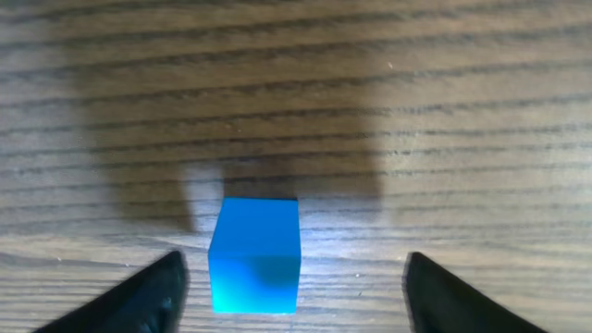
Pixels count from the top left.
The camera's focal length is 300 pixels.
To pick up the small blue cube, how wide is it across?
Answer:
2.6 centimetres
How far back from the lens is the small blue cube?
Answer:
8.5 centimetres
